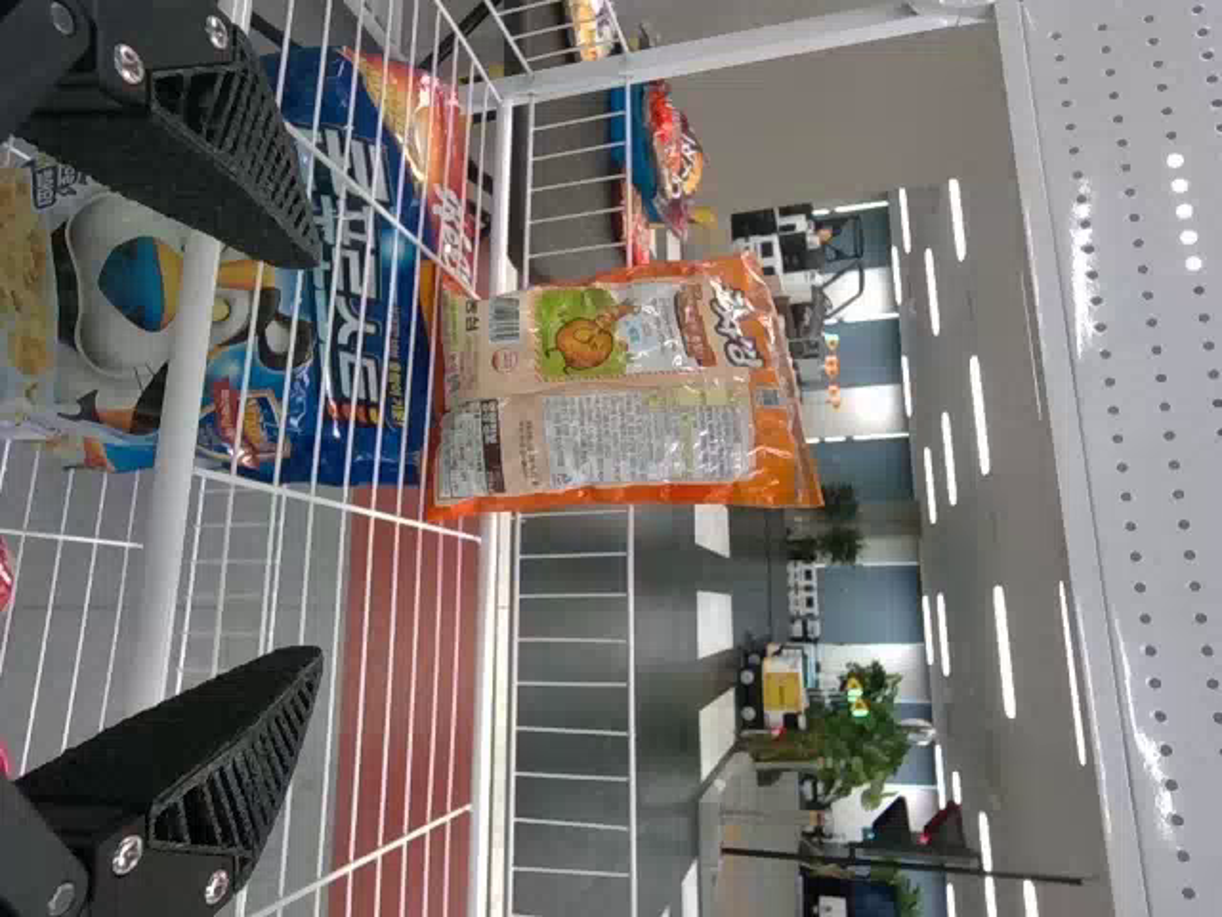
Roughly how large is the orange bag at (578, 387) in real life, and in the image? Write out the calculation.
Physical span ≈ 20.4 cm
Endpoints: (446, 392), (795, 380)
Span in the image = sqrt((795 - 446)^2 + (392 - 380)^2) = 349 px
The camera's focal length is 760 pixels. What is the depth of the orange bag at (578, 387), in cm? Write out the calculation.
Distance = focal length * physical span / span in the image = 760 * 20.4 / 349 = 44.4 cm
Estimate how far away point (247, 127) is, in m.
0.129
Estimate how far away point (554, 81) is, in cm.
55.3
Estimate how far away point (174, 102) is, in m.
0.112
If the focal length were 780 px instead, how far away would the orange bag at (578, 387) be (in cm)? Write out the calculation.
Distance = focal length * physical span / span in the image = 780 * 20.4 / 349 = 45.6 cm
